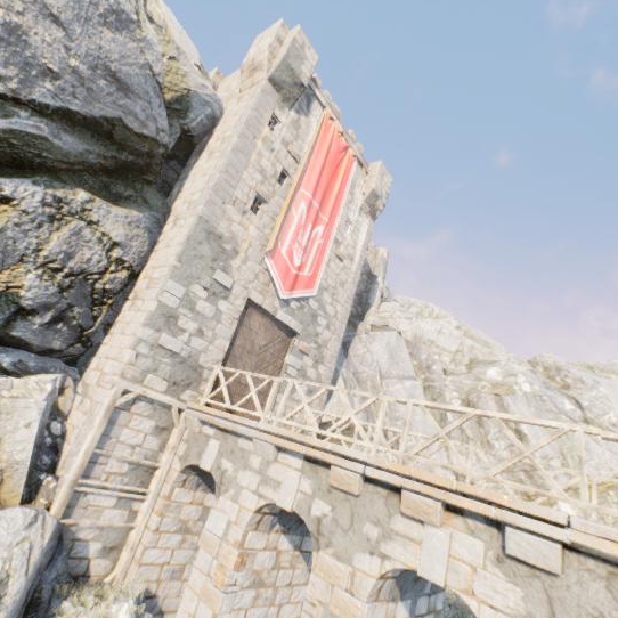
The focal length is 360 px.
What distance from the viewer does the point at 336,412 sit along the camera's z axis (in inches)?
669

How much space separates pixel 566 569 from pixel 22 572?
9.08 metres

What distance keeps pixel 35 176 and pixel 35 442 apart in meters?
6.32

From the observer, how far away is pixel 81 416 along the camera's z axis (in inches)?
370

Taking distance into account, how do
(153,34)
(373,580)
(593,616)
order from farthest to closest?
(153,34) → (373,580) → (593,616)

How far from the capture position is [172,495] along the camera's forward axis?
9.97m

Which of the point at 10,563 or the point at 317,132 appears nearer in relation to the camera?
the point at 10,563

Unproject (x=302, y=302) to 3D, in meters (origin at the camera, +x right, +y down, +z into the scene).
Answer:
(-0.29, -0.28, 15.13)

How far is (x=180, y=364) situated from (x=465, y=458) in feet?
54.4

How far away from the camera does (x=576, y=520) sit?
196 inches

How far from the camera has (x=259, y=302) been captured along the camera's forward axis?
13.2 meters

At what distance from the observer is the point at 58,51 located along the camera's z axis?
8180mm

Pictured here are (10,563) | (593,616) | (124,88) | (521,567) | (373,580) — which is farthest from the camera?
(124,88)

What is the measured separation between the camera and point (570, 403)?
22.9 metres

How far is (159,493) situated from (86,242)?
720cm

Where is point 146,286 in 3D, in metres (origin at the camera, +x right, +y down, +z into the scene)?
(-4.95, -0.69, 10.87)

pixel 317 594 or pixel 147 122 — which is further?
pixel 147 122

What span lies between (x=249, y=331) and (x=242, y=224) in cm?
381

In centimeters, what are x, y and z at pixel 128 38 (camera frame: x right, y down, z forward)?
(-516, -773, 995)

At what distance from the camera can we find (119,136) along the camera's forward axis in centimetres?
1053

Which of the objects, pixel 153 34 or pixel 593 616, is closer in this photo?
pixel 593 616

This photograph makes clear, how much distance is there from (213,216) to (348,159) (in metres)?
8.95

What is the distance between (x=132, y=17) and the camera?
32.9 feet
